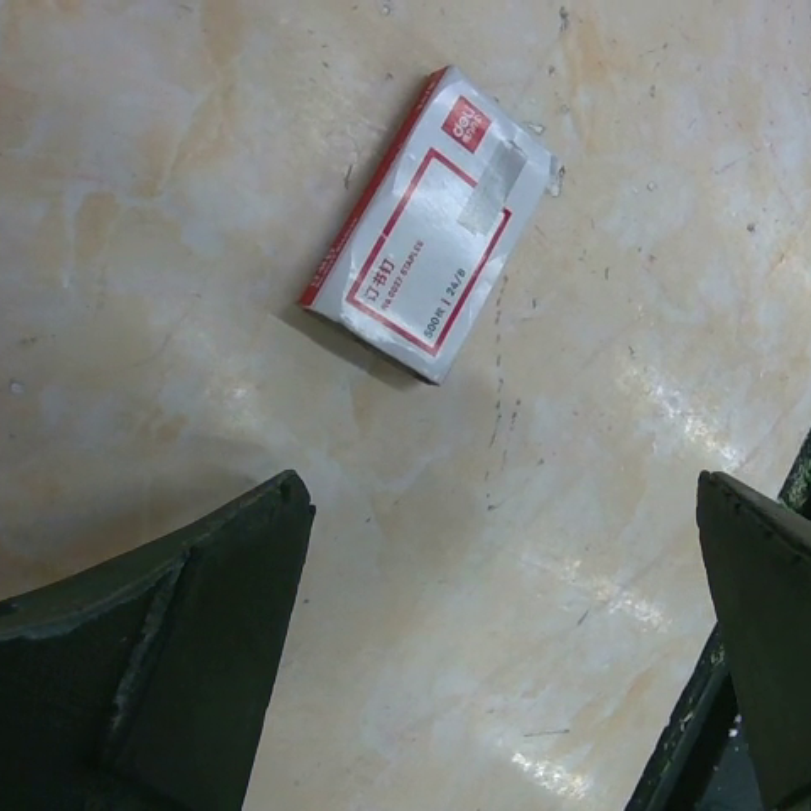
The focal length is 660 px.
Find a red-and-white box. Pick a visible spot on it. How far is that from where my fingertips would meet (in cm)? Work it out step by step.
Where the fingertips would meet: at (504, 491), depth ~ 14.9 cm
Red-and-white box: at (411, 269), depth ~ 15.8 cm
Ahead = object depth - fingertip depth = 15.8 - 14.9 = 0.9 cm
Right of the fingertips ~ -2.2 cm
Down from the fingertips ~ -5.2 cm
Distance = sqrt(ahead**2 + right**2 + down**2) = sqrt(0.9**2 + (-2.2)**2 + (-5.2)**2) = 5.7 cm
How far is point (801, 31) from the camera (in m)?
0.237
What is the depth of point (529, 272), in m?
0.191
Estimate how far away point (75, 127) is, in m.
0.129
